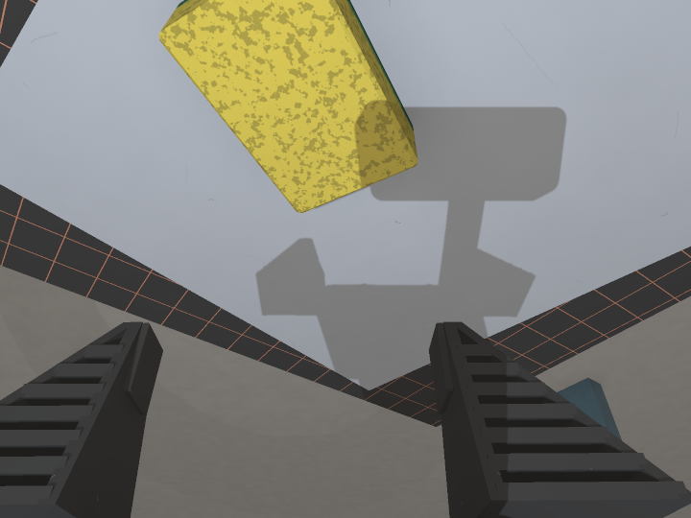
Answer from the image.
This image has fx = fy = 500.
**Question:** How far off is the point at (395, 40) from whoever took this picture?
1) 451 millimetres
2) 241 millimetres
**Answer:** 2) 241 millimetres

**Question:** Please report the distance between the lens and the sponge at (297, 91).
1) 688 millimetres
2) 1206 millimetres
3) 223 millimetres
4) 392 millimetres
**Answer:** 3) 223 millimetres

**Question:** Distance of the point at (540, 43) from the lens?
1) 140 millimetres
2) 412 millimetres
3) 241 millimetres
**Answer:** 3) 241 millimetres

